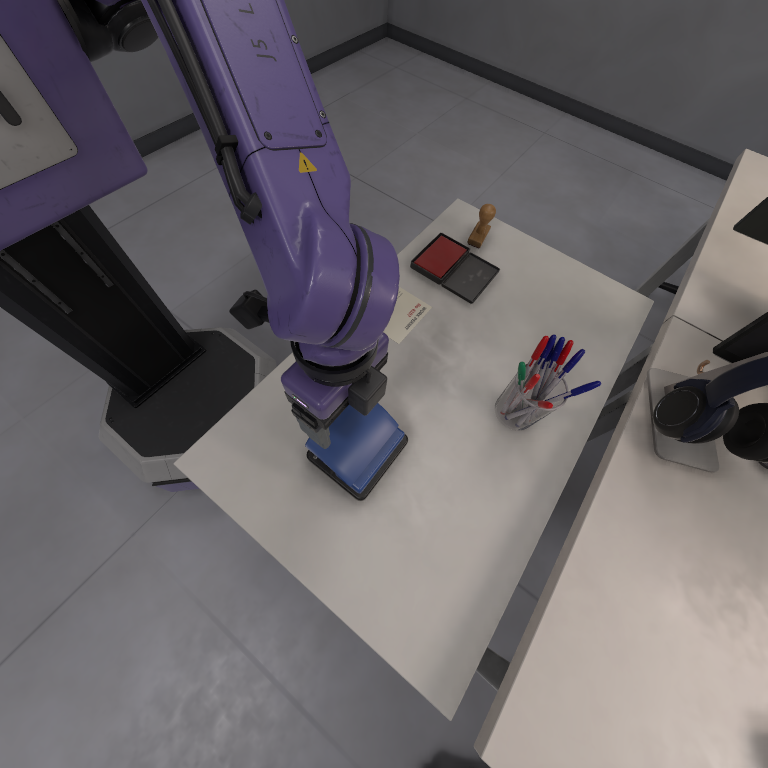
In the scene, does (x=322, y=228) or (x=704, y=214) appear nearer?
(x=322, y=228)

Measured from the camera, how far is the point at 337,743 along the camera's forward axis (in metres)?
0.867

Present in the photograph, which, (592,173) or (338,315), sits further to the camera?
(592,173)

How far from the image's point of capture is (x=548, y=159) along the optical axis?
210.0cm

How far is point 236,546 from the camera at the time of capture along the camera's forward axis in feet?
3.441

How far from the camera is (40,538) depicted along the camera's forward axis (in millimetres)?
1023

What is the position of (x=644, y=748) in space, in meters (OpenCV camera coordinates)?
(0.257, 0.360, 0.340)

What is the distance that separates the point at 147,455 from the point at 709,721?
1.118 m

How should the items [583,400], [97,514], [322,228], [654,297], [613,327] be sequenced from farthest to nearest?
[654,297]
[97,514]
[613,327]
[583,400]
[322,228]

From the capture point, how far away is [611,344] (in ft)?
2.054

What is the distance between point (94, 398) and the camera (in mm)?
1228

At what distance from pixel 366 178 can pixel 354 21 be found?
150.8 centimetres

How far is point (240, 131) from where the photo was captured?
17.2 cm

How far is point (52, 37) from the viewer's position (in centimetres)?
35.4

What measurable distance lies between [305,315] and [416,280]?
51.5cm

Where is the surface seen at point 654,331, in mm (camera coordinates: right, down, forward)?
(1211, -235, 1545)

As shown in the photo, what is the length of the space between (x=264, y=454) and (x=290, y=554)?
0.139 metres

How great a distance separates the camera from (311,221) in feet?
0.599

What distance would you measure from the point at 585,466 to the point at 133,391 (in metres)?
1.463

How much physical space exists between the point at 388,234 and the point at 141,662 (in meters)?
1.804

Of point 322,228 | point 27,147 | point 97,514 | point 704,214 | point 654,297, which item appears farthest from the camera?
point 704,214

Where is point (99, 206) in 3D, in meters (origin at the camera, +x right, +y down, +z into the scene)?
(-1.368, -0.854, 1.659)
